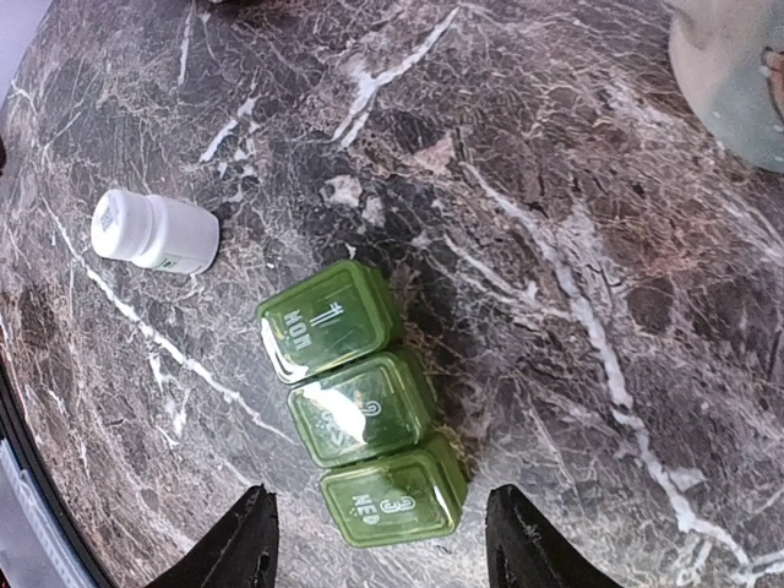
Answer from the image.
To push the white cap at [120, 229] off the nearer of the photo's left and right edges, which side of it do I poke, left or right?
Answer:
Right.
Taking the gripper as zero, is the white cap at [120, 229]'s sideways error toward the camera's left or right?
Answer:
Left.
